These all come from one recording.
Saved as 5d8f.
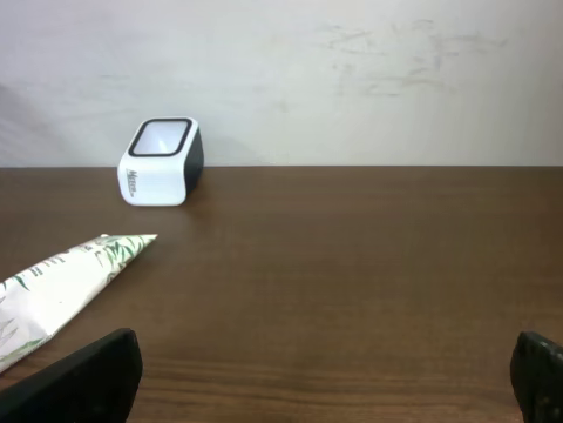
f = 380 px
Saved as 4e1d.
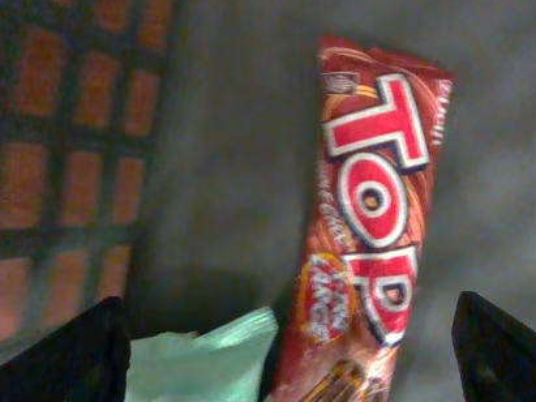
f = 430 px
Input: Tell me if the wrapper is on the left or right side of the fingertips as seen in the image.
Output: right
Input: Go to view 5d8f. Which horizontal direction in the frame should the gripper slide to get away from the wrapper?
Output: right
